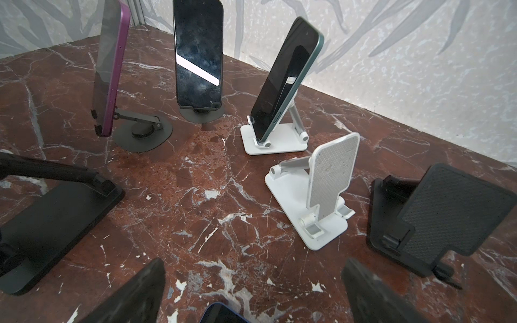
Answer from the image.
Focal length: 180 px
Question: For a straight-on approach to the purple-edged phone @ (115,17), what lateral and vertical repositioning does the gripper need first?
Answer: left by 142 millimeters, up by 129 millimeters

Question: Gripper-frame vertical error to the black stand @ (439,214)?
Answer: down by 35 millimeters

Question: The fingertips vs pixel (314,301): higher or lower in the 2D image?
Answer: higher

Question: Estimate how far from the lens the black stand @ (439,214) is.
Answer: 179 millimeters

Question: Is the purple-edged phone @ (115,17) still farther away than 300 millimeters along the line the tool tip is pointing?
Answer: no

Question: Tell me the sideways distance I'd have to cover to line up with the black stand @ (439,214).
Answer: right by 183 millimeters

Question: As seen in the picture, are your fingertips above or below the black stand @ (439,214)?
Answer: below

